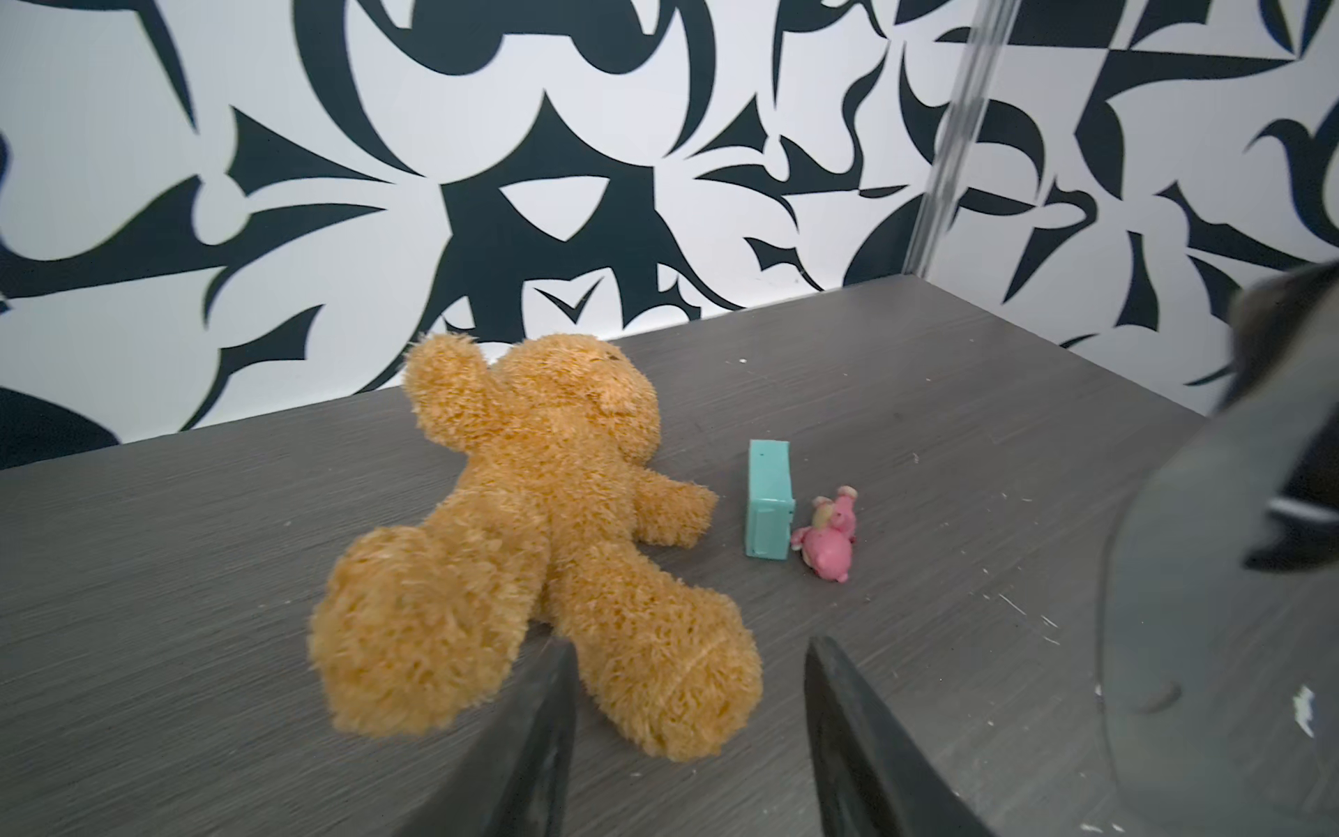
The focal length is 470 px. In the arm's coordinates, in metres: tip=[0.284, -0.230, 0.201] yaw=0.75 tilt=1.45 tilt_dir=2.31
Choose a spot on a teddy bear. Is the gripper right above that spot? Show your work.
Teddy bear: pixel (523, 550)
Spot straight below the gripper: below the picture
Offset right in the picture ≈ -0.071 m
Offset up in the picture ≈ 0.096 m
Picture right, in the arm's axes = (cos(yaw), sin(yaw)) = (cos(0.75), sin(0.75)) = (0.732, 0.682)
Picture up, in the arm's axes = (-sin(yaw), cos(yaw)) = (-0.682, 0.732)
Move = offset right × picture right + offset up × picture up = -0.071 × (0.732, 0.682) + 0.096 × (-0.682, 0.732) = (-0.117, 0.022) m
Goal = tip + move = (0.284, -0.230) + (-0.117, 0.022) = (0.167, -0.208) m
Distance to move = √((-0.117)² + 0.022²) = 0.119 m
Lined up (within 0.02 m)? 0.119 ≥ 0.02, so no
